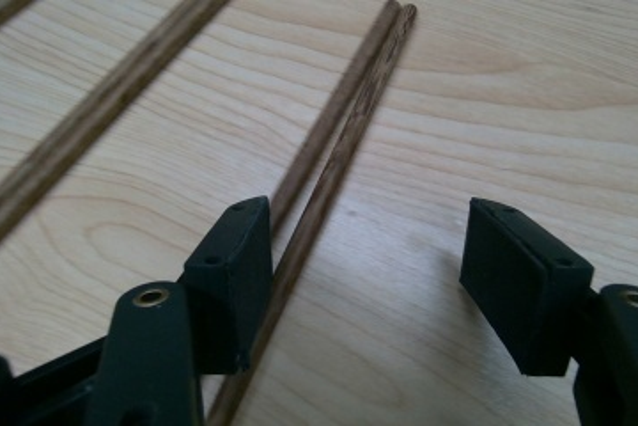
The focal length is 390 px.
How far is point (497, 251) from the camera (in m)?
0.08
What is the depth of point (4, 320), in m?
0.11
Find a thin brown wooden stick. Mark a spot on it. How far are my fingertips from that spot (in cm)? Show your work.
Where the fingertips would meet: pixel (366, 235), depth ≈ 11.2 cm
Thin brown wooden stick: pixel (0, 210), depth ≈ 12.4 cm
Ahead = object depth − fingertip depth = 12.4 − 11.2 = 1.2 cm
Right of the fingertips ≈ -11.7 cm
Down from the fingertips ≈ -0.7 cm
Distance = √(ahead² + right² + down²) = √(1.2² + (-11.7)² + (-0.7)²) = 11.8 cm
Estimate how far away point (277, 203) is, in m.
0.12
